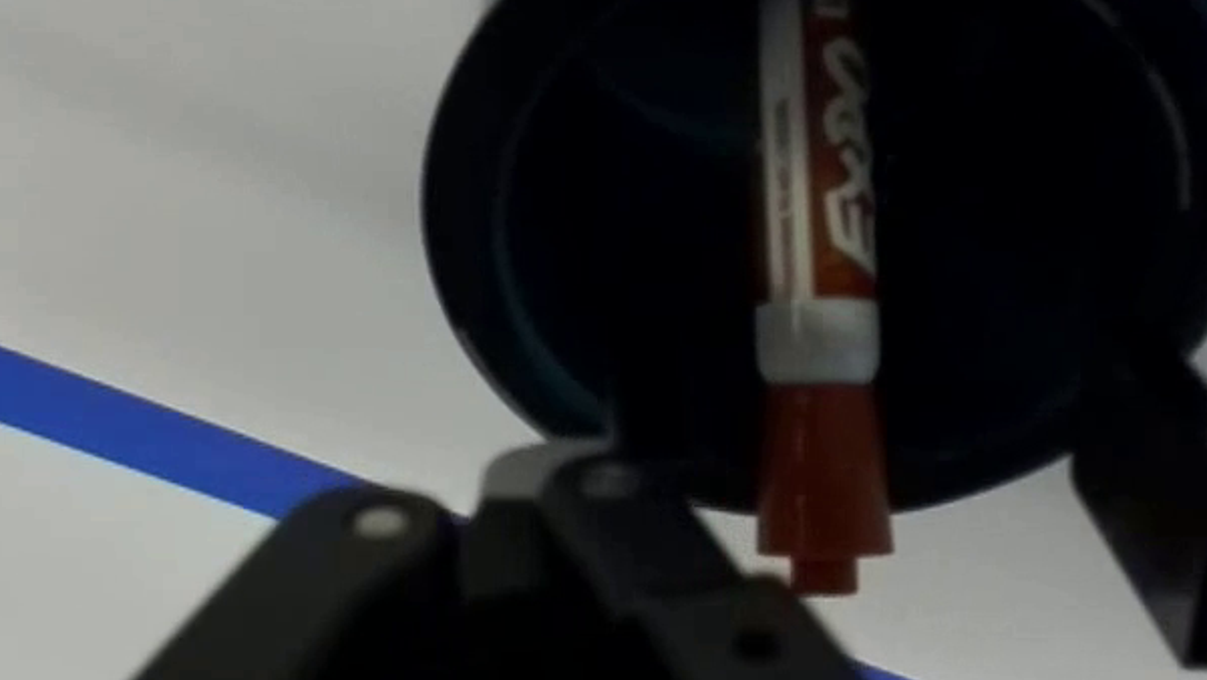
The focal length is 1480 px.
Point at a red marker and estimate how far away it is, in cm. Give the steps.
Location: (817, 196)
Opposite edges: (764, 266), (876, 260)
Span in pixels = √((876 - 764)² + (266 - 260)²) = 112 px
True span ≈ 1.5 cm
Distance from the camera = focal length × true span / span in pixels = 1480 × 1.5 / 112 = 19.8 cm
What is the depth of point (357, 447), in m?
0.336
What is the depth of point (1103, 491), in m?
0.160
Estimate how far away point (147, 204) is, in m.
0.295
